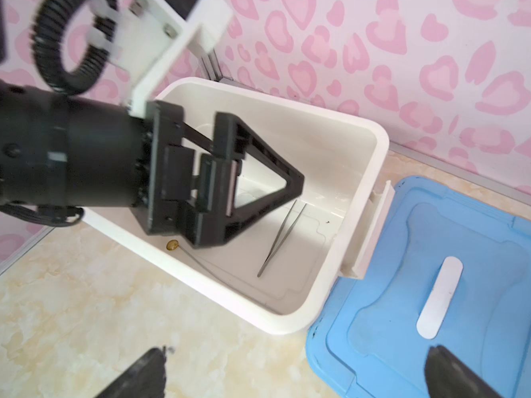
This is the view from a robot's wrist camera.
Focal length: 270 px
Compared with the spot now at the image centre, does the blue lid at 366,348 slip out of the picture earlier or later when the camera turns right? later
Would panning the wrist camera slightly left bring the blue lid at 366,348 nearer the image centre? no
